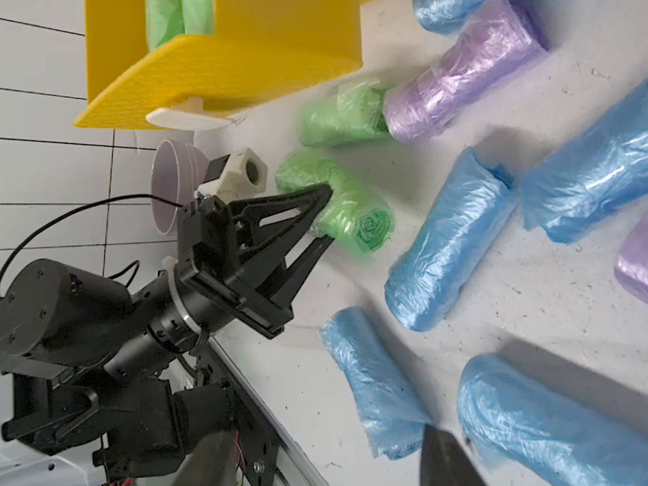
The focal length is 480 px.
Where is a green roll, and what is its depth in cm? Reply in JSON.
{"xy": [353, 219], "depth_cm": 32.9}
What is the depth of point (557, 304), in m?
0.26
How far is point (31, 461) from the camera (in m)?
0.36
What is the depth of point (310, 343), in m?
0.45
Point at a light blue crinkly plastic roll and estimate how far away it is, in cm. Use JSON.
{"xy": [392, 410], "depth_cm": 31.4}
